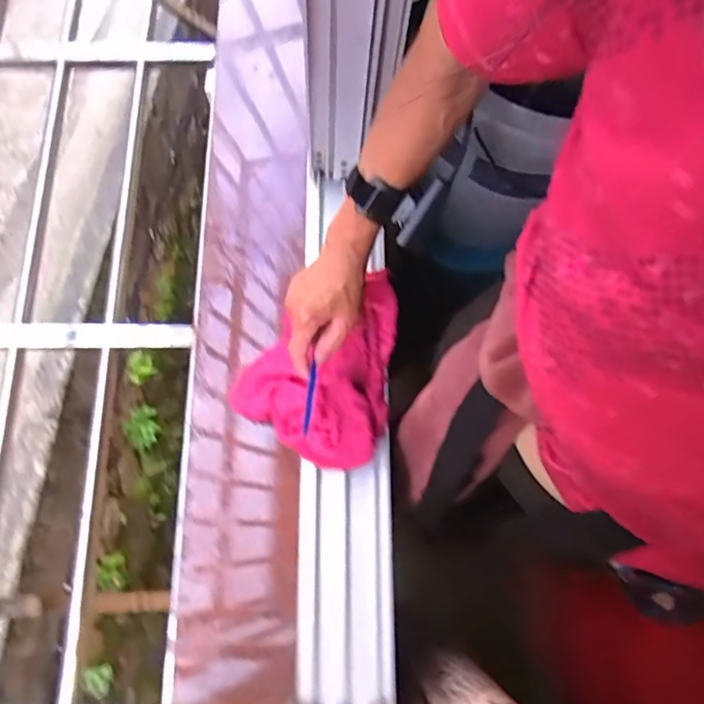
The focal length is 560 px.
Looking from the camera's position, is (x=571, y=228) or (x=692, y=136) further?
(x=571, y=228)

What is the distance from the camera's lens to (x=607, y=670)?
89.6cm

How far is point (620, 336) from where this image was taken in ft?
0.817

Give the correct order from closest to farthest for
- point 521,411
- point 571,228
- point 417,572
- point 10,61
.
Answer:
point 571,228 < point 521,411 < point 10,61 < point 417,572

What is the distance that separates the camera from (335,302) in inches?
21.32

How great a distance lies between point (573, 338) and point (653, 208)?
0.077m

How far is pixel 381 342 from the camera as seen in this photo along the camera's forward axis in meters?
0.641

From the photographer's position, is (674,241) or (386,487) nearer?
(674,241)

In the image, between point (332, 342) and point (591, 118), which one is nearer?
point (591, 118)

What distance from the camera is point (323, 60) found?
580 millimetres

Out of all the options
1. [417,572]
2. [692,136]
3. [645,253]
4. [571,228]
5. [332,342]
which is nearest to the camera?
[692,136]

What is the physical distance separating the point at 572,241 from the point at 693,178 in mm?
86

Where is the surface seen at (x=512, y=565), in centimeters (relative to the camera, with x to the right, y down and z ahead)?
(29.7, 39.9, 104.3)

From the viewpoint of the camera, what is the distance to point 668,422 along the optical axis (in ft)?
0.839

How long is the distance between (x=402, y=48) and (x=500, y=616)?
911 mm

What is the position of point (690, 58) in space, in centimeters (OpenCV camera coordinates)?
(10.9, -9.4, 19.2)

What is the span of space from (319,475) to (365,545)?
0.302ft

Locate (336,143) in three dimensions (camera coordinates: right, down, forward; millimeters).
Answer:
(-20, -248, 680)

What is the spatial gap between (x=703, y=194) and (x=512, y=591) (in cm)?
96.8

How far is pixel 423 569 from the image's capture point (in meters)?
1.056

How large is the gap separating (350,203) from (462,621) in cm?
81.5

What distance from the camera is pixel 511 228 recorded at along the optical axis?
1.003m

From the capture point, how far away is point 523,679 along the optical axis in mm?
921
